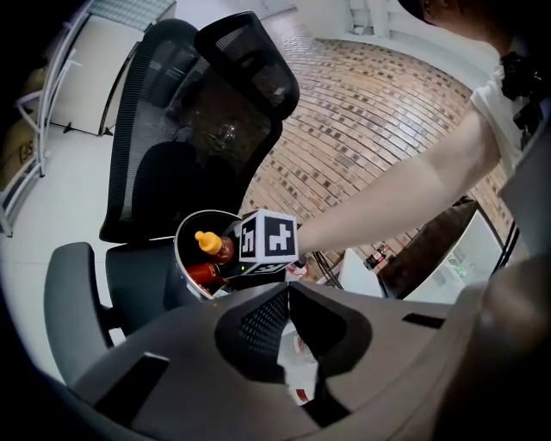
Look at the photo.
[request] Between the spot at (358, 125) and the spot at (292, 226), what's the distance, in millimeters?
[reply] 891
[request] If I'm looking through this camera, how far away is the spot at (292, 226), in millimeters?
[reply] 196
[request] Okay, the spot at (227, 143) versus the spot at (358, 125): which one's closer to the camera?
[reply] spot at (227, 143)
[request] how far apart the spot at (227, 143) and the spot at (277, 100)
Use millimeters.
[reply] 206
